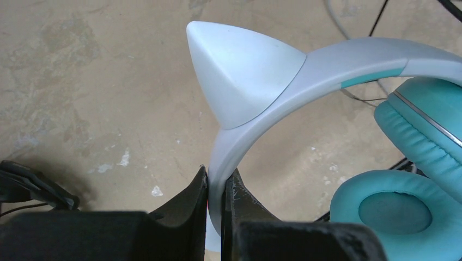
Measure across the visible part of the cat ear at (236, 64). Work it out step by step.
True size ≈ 4.0 cm
Opposite edges: (216, 118), (250, 31)
Size in pixels = √((250 − 216)² + (118 − 31)²) = 93 px
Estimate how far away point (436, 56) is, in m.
0.088
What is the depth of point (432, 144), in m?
0.108
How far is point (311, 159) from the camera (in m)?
0.371
